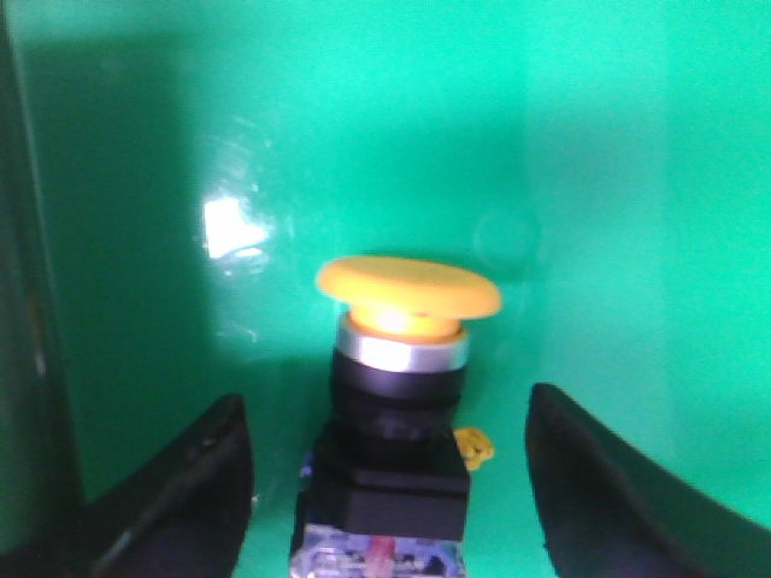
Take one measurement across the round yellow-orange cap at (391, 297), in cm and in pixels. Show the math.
Physical size ≈ 3.8 cm
Edges: (322, 290), (499, 308)
Size in pixels = sqrt((499 - 322)^2 + (308 - 290)^2) = 178 px
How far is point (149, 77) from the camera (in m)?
0.124
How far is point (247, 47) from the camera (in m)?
0.127
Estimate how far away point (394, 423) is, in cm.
10.9
